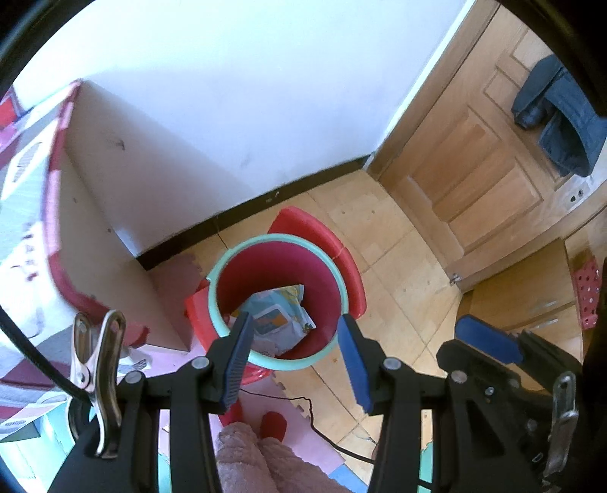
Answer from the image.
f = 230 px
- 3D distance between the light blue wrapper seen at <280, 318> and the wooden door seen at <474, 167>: 42.3 inches.
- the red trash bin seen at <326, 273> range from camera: 18.1 inches.
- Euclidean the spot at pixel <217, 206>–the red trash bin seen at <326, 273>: 21.2 inches.
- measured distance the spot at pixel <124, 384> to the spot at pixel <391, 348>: 41.6 inches.
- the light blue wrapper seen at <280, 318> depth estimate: 20.2 inches.
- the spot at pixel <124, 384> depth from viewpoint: 2.4 inches.
